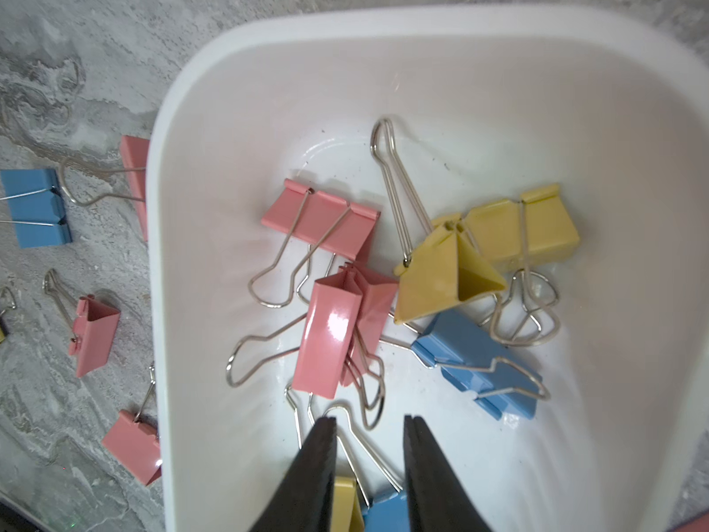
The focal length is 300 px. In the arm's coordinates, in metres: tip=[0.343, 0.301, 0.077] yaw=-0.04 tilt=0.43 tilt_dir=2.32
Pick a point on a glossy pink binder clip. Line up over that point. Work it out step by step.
Glossy pink binder clip: pixel (332, 335)
Where the gripper would land: (410, 349)
Error right in the picture: about -0.026 m
Error up in the picture: about 0.017 m
Picture right, in the arm's axes = (cos(yaw), sin(yaw)) = (cos(-0.04), sin(-0.04)) = (0.999, -0.040)
Picture up, in the arm's axes = (-sin(yaw), cos(yaw)) = (0.040, 0.999)
Move = error right * picture right + error up * picture up = -0.026 * (0.999, -0.040) + 0.017 * (0.040, 0.999) = (-0.025, 0.018) m
Goal = tip + move = (0.343, 0.301) + (-0.025, 0.018) = (0.318, 0.319) m
Distance to move = sqrt((-0.025)^2 + 0.018^2) = 0.031 m
Lined up before moving (within 0.02 m)? 0.031 >= 0.02, so no
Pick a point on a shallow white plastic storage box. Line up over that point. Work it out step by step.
Shallow white plastic storage box: pixel (424, 26)
Where the gripper would land: (410, 349)
Error right in the picture: about 0.013 m
Error up in the picture: about 0.107 m
Picture right, in the arm's axes = (cos(yaw), sin(yaw)) = (cos(-0.04), sin(-0.04)) = (0.999, -0.040)
Picture up, in the arm's axes = (-sin(yaw), cos(yaw)) = (0.040, 0.999)
Move = error right * picture right + error up * picture up = 0.013 * (0.999, -0.040) + 0.107 * (0.040, 0.999) = (0.017, 0.106) m
Goal = tip + move = (0.343, 0.301) + (0.017, 0.106) = (0.360, 0.407) m
Distance to move = sqrt(0.017^2 + 0.106^2) = 0.107 m
Lined up before moving (within 0.02 m)? 0.107 >= 0.02, so no
